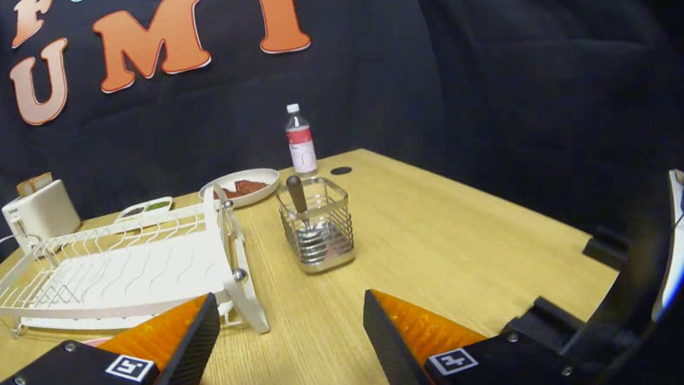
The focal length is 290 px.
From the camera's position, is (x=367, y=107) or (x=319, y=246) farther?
(x=367, y=107)

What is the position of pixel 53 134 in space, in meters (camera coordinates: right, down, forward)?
(-0.880, -0.202, 0.526)

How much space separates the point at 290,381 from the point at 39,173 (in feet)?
3.393

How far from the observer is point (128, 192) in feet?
2.292

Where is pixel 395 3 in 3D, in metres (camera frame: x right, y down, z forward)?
(0.233, -0.746, 0.783)

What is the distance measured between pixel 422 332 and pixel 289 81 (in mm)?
837

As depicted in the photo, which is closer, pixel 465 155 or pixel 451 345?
pixel 451 345

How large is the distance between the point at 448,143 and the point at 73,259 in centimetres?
118.2

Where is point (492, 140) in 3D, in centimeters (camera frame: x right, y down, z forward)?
(52.3, -18.8, 86.7)

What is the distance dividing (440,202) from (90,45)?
104.0 centimetres

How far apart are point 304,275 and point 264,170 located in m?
0.439

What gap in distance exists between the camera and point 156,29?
0.571 metres

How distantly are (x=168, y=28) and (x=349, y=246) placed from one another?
835 millimetres

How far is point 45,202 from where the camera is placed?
379 mm

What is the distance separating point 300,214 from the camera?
29.5cm

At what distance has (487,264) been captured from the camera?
0.934 ft

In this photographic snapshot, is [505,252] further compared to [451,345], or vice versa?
[505,252]

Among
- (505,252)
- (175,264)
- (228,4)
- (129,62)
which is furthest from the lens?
(228,4)

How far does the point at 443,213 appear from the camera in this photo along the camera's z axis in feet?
1.365

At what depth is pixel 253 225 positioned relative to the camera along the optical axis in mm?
479

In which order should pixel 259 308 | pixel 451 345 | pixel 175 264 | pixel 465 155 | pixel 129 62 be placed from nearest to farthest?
pixel 451 345
pixel 259 308
pixel 175 264
pixel 129 62
pixel 465 155

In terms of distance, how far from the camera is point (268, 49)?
0.729 m

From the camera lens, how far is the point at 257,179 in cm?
70.0
